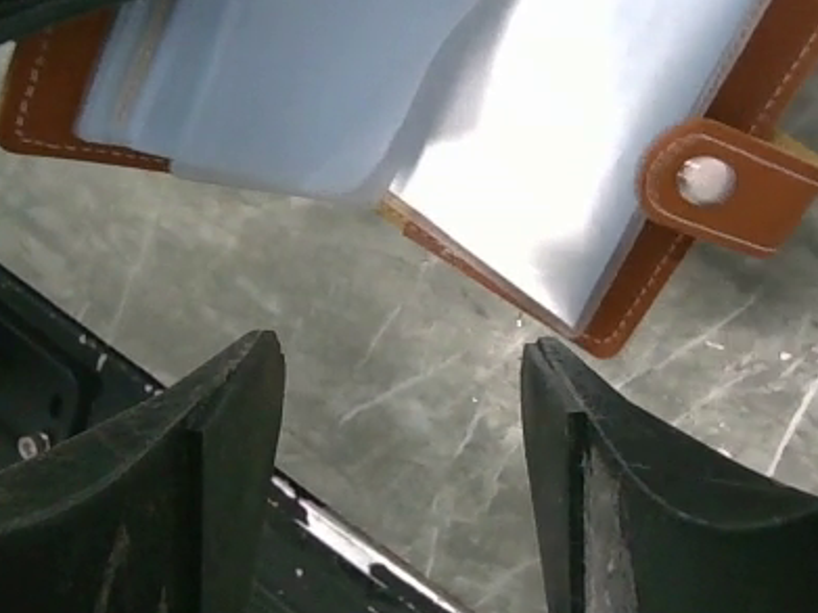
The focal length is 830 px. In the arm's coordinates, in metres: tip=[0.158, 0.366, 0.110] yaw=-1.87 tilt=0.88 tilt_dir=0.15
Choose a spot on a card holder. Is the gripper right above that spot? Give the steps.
Card holder: at (720, 180)
Spot straight below the gripper: (582, 279)
Gap right in the image: about 0.047 m
Gap up in the image: about 0.030 m
Image right, in the arm's axes = (cos(yaw), sin(yaw)) = (cos(-1.87), sin(-1.87)) = (-0.295, -0.956)
Image up, in the arm's axes = (-sin(yaw), cos(yaw)) = (0.956, -0.295)
Move = gap right * image right + gap up * image up = 0.047 * (-0.295, -0.956) + 0.030 * (0.956, -0.295) = (0.015, -0.054) m
New position = tip + move = (0.158, 0.366) + (0.015, -0.054) = (0.173, 0.312) m
Length of the move = sqrt(0.015^2 + (-0.054)^2) = 0.056 m
Lined up (within 0.02 m)? 0.056 >= 0.02, so no
